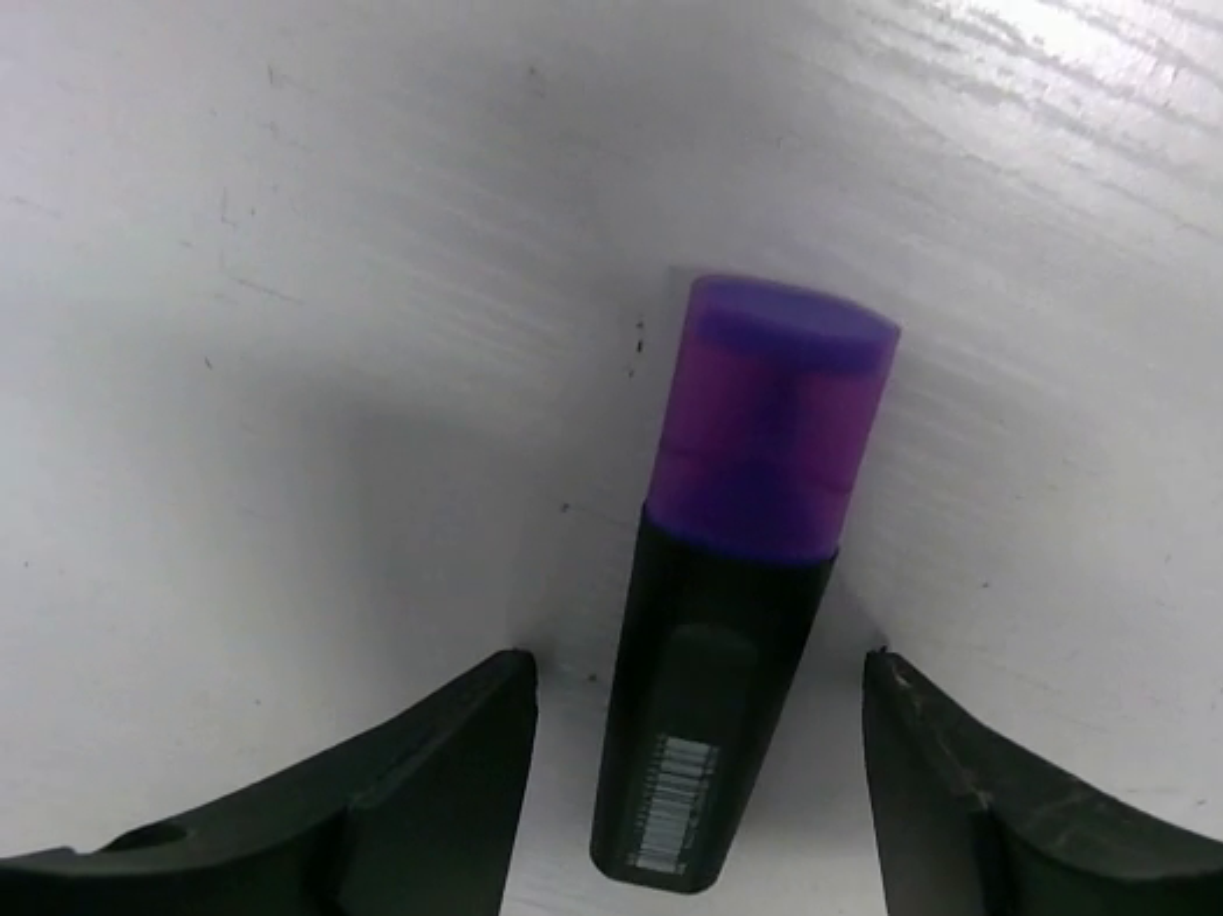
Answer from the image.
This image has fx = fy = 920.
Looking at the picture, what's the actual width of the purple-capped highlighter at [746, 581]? The breadth of the purple-capped highlighter at [746, 581] is about 1.0 in.
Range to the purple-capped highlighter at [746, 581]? The range from the camera to the purple-capped highlighter at [746, 581] is 4.7 in.
